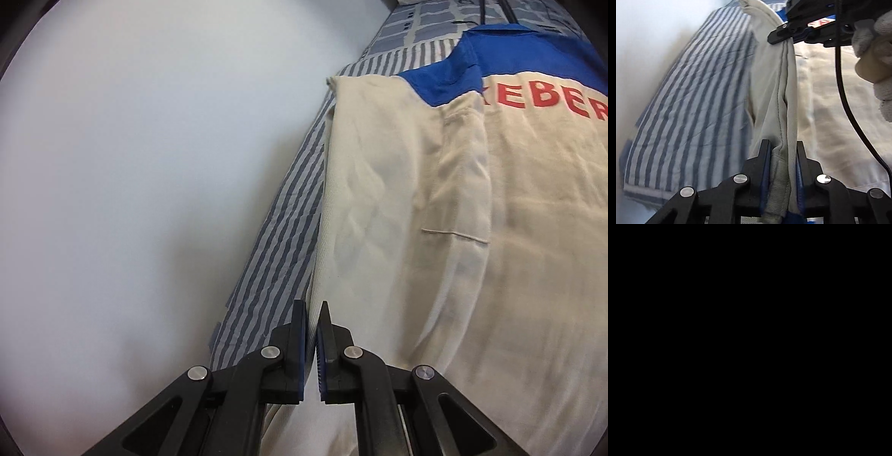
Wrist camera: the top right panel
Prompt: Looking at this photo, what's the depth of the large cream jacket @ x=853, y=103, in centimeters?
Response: 26.5 centimeters

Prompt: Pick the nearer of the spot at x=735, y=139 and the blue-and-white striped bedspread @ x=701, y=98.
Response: the spot at x=735, y=139

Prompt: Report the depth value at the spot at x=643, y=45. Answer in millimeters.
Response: 323 millimeters

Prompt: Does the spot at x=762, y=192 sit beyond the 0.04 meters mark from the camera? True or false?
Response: true

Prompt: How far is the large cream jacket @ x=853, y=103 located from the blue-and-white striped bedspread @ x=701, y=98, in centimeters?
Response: 27.5 centimeters

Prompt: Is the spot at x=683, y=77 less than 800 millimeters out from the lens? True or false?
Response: true

